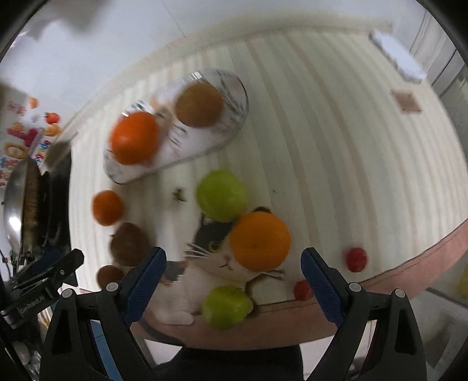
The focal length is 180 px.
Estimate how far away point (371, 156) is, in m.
0.189
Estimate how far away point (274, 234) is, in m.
0.170
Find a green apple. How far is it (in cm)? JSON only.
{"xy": [226, 306], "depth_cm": 17.4}
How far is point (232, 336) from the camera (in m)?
0.204
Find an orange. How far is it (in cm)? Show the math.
Pixel: (260, 238)
Edge pixels: (244, 267), (276, 216)
Size in the image = sqrt((276 - 244)^2 + (267 - 216)^2) = 60 px
Real size: about 6.0 cm
Distance from the camera = focal length * real size / size in the image = 180 * 6.0 / 60 = 18.0 cm
